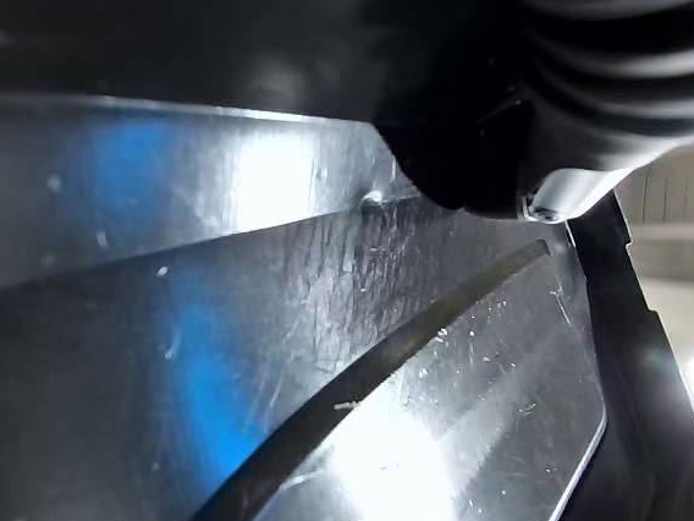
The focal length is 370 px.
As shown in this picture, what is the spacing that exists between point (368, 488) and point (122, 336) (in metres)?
0.075

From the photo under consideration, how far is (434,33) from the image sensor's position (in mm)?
61

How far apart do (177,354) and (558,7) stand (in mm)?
113

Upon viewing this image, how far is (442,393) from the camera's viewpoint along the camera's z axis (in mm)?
90

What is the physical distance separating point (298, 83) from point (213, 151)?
2.0 centimetres

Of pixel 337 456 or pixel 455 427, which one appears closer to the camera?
pixel 337 456

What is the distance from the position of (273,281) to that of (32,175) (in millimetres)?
70

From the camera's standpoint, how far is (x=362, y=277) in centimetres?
8.4

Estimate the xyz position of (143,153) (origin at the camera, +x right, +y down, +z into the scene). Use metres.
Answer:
(-0.054, -0.028, 0.099)

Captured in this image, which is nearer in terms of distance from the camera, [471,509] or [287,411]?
[287,411]

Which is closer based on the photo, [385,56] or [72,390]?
[385,56]

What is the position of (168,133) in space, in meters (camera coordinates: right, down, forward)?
(-0.029, -0.020, 0.060)

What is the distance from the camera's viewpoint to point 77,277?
0.093m

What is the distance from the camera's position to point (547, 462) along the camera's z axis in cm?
11.8

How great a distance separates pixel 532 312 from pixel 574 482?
5.9 cm

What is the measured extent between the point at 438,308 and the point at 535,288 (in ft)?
0.188

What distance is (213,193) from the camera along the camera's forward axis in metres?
0.066

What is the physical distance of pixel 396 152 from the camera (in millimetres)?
88

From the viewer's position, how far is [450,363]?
3.71 inches

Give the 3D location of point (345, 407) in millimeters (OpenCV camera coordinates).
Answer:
(0, 29, 72)

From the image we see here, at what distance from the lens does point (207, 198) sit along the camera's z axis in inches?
2.61
